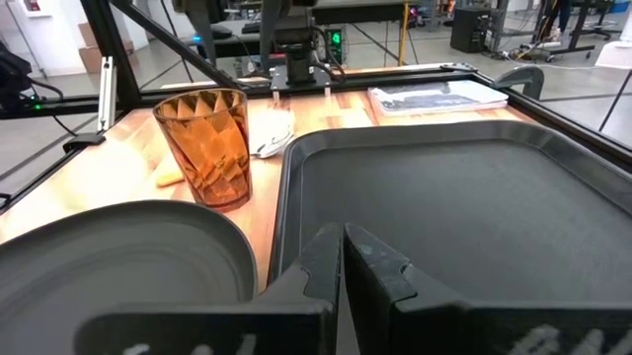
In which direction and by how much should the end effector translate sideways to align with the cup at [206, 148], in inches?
left: 4.4 in
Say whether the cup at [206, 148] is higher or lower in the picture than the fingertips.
higher
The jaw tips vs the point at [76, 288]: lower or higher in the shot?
higher
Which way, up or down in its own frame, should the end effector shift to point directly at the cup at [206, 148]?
down
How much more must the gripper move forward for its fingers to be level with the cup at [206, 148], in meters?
0.199 m
